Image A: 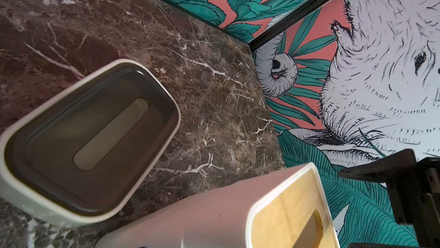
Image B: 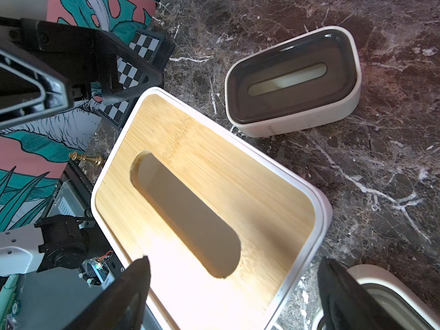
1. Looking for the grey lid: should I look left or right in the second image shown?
right
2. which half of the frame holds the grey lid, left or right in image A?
left
